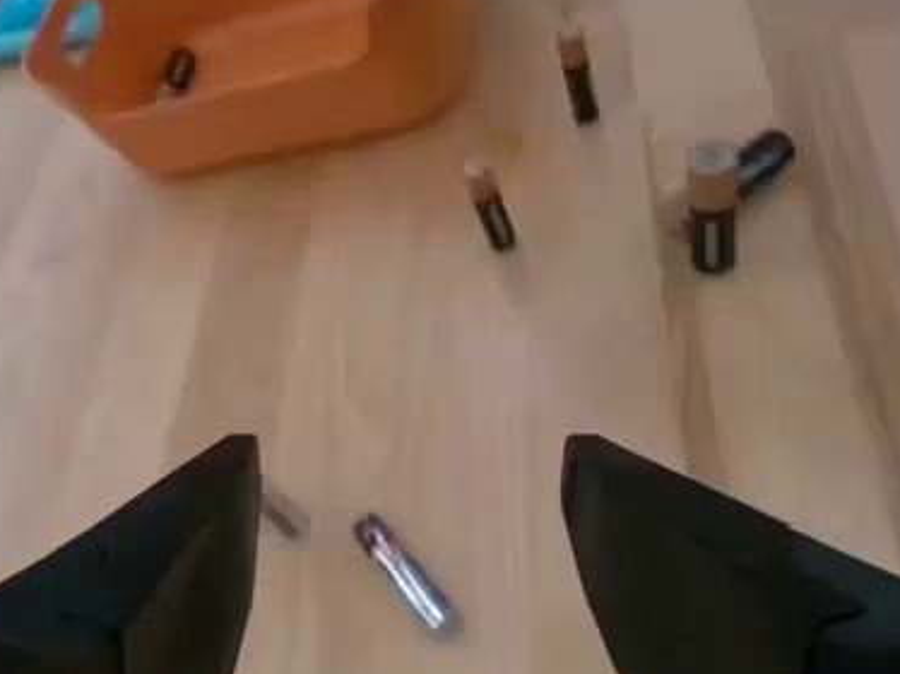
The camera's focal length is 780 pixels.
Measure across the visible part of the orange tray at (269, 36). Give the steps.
True span ≈ 21.0 cm
Edges: (37, 36), (472, 36)
Span in the image = 472 - 37 = 435 px
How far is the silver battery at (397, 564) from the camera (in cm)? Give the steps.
True span ≈ 4.5 cm
Edges: (360, 517), (453, 634)
Span in the image = √((453 - 360)² + (634 - 517)²) = 149 px
Distance = focal length × true span / span in the image = 780 × 4.5 / 149 = 23.6 cm
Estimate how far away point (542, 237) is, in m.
0.30
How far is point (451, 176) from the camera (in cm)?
33.3
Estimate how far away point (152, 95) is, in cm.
43.5
